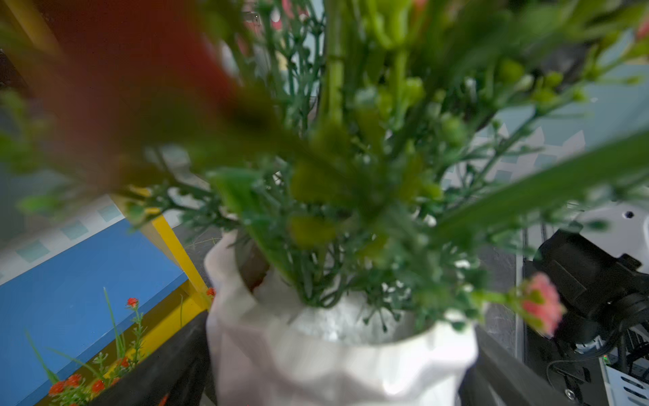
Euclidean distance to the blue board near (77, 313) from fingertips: 30.8 centimetres
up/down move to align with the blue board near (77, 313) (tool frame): 12.3 centimetres down
